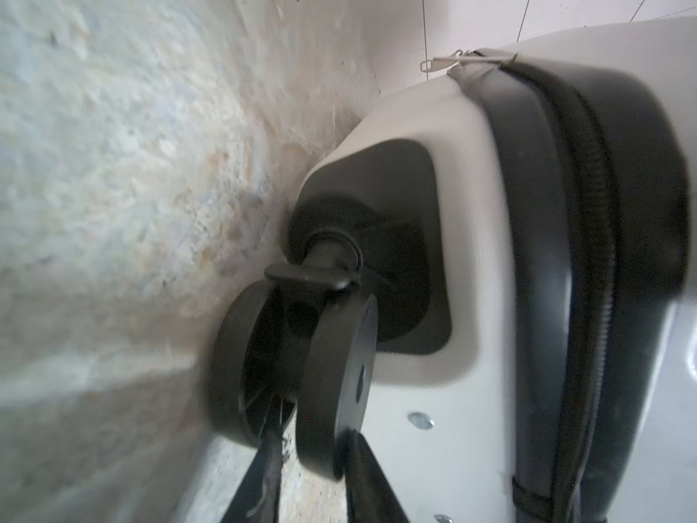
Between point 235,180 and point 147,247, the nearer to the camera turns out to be point 147,247.
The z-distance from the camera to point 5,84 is 4.5 centimetres.
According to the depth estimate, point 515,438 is 10.8 centimetres from the camera.
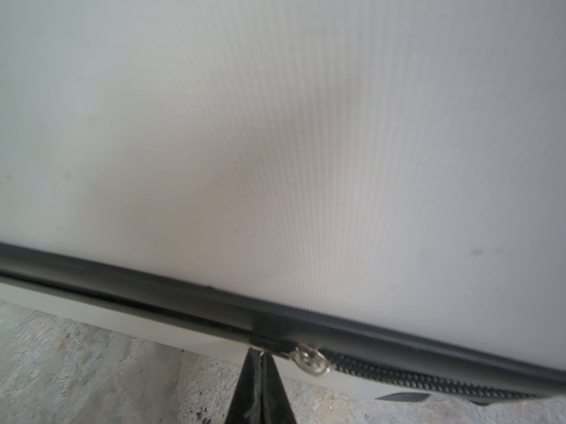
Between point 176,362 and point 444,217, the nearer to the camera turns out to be point 444,217.
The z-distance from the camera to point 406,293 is 5.3 centimetres.
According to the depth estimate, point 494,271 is 4.6 centimetres from the camera.
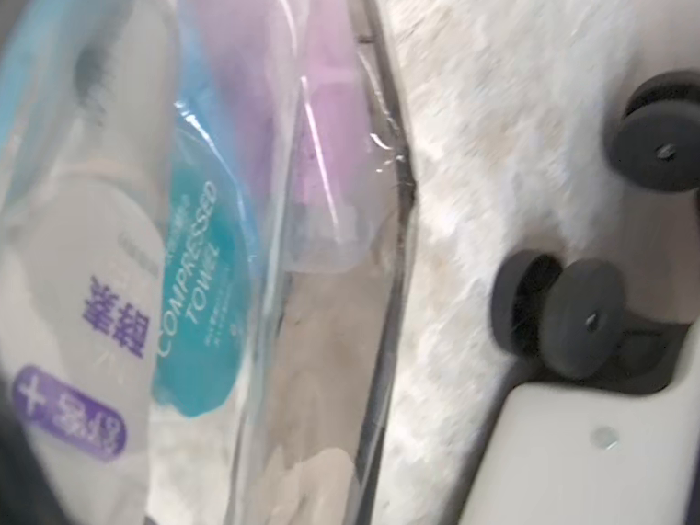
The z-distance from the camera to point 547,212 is 39.7 centimetres.
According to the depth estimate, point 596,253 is 46.1 centimetres from the camera.
